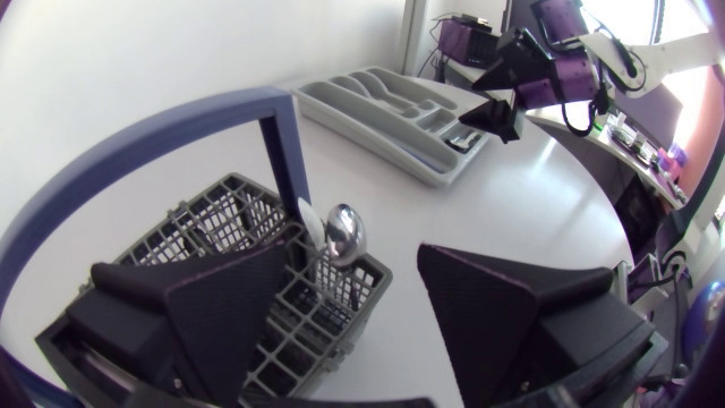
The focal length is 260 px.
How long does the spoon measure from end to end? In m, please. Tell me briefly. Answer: 0.031 m, roughly.
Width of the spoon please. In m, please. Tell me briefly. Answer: Around 0.020 m, I'd say.
